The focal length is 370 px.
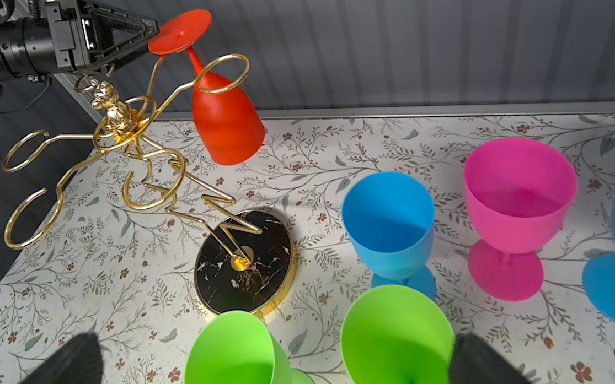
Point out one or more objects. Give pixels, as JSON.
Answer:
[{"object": "red wine glass", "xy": [224, 119]}, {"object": "gold wire wine glass rack", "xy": [245, 263]}]

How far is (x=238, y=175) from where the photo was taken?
66.7cm

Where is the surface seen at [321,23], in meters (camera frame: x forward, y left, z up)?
(0.573, -0.021, 0.255)

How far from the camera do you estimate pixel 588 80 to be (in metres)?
0.550

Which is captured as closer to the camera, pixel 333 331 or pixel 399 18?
pixel 333 331

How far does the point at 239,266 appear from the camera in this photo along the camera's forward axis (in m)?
0.531

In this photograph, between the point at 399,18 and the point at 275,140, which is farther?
the point at 275,140

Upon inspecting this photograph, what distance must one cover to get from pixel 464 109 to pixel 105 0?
66.8 cm

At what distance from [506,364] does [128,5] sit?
76.0cm

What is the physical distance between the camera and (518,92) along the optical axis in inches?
23.35

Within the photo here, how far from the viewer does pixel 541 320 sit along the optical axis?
43.2 centimetres

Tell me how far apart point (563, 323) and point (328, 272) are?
0.256 metres

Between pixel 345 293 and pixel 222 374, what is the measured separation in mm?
187

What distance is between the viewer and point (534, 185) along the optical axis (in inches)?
15.14

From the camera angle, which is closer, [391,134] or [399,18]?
[399,18]

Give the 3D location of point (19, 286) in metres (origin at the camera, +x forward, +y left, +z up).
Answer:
(0.666, 0.535, -0.162)

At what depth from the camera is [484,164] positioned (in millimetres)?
378

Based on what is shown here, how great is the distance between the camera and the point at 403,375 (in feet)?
1.259
